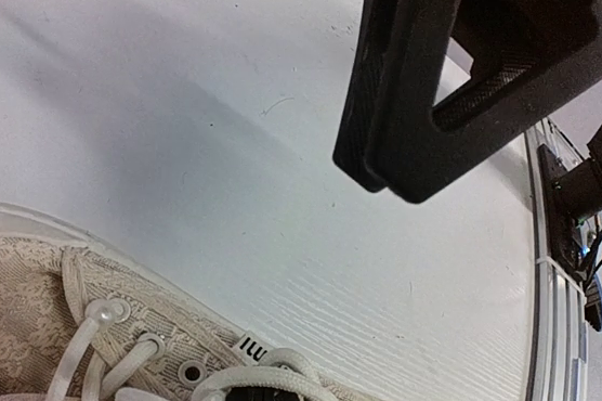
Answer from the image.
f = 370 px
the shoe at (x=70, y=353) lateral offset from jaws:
Left by 2 in
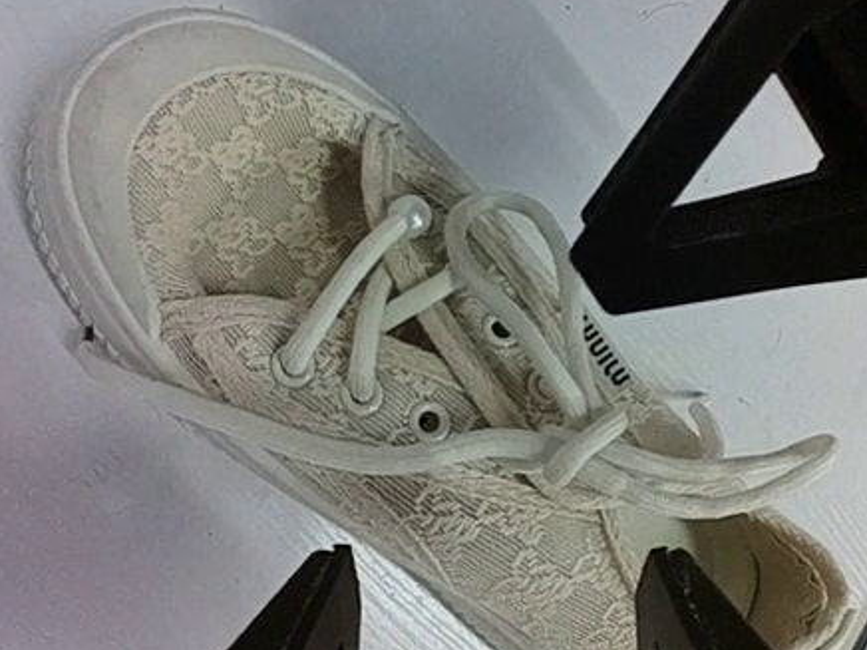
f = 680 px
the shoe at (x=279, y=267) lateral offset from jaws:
Left by 2 in
